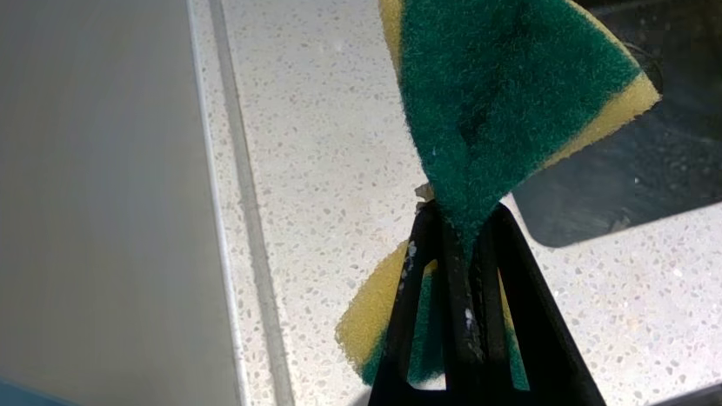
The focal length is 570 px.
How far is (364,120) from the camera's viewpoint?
391 millimetres

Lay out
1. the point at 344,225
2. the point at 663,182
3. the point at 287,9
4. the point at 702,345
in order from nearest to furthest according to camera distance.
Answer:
the point at 702,345
the point at 344,225
the point at 287,9
the point at 663,182

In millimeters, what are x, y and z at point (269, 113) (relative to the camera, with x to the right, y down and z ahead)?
(-63, -61, 404)

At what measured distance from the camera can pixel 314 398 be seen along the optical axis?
0.297 m

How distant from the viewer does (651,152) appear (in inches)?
24.50

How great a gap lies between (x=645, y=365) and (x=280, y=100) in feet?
0.949

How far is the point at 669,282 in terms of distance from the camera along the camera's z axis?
30.4 cm

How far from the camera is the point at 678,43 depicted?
0.702 meters

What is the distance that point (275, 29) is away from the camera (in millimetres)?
451

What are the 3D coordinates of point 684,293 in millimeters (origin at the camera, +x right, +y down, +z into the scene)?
(182, 51, 300)

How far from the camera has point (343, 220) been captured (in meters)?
0.350

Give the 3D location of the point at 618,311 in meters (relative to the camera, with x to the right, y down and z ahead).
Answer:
(0.143, 0.060, 0.300)

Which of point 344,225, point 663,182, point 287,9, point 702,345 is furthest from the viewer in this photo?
point 663,182

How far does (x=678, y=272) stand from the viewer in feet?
1.005

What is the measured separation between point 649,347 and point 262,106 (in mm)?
292

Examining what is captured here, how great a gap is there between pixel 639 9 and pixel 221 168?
63.3 centimetres

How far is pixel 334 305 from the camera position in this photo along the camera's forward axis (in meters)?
0.319

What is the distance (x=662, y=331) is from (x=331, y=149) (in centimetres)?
23.0

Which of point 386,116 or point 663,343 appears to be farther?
point 386,116

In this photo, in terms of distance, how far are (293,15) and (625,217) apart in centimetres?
38.5

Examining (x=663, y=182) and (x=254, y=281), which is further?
(x=663, y=182)

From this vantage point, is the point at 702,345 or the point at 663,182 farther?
the point at 663,182

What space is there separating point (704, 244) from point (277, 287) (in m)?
0.251
